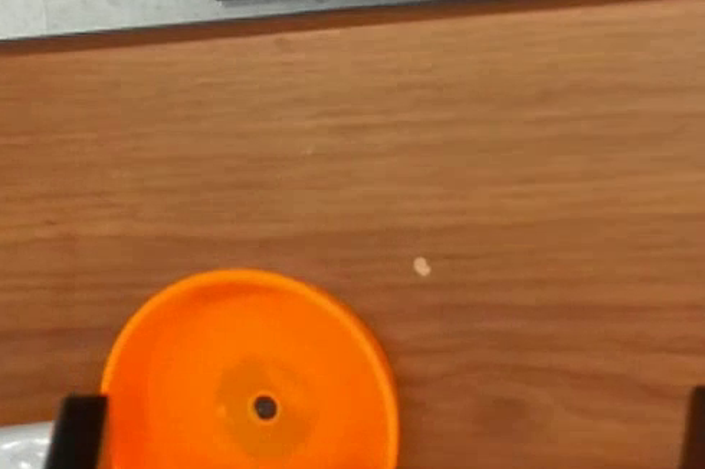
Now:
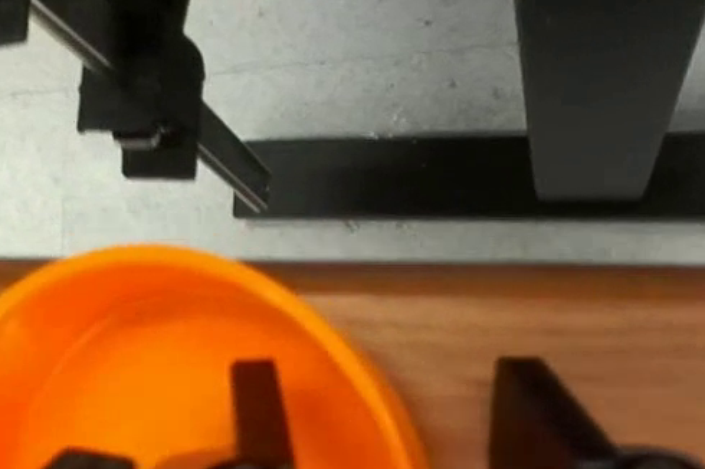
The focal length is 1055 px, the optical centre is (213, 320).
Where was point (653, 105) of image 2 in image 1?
out of view
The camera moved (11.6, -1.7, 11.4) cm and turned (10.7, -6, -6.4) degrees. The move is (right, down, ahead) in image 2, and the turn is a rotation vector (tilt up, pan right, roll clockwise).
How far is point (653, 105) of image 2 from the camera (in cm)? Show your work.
In image 1: out of view, so can't triangulate
Depth by eye ≈ 60.3 cm
